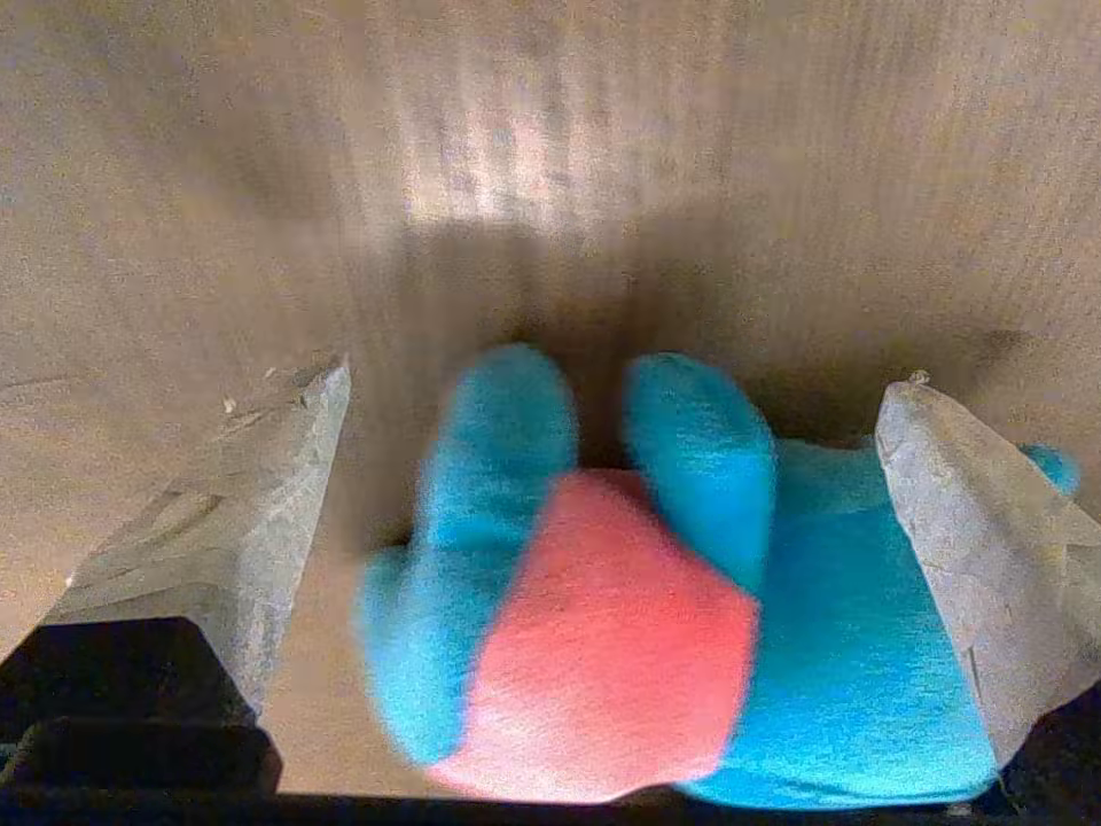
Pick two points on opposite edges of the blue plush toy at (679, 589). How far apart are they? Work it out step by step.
Actual size: about 8.5 cm
Opposite edges: (674, 781), (687, 358)
Size in pixels = sqrt((687 - 674)^2 + (781 - 358)^2) = 423 px
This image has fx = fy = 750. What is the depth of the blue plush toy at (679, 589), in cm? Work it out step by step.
Depth = focal length * actual size / size in pixels = 750 * 8.5 / 423 = 15.1 cm
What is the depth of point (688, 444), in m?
0.139
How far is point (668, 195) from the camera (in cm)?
14.4
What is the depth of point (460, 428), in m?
0.146
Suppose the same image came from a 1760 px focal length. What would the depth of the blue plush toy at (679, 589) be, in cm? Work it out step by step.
Depth = focal length * actual size / size in pixels = 1760 * 8.5 / 423 = 35.4 cm
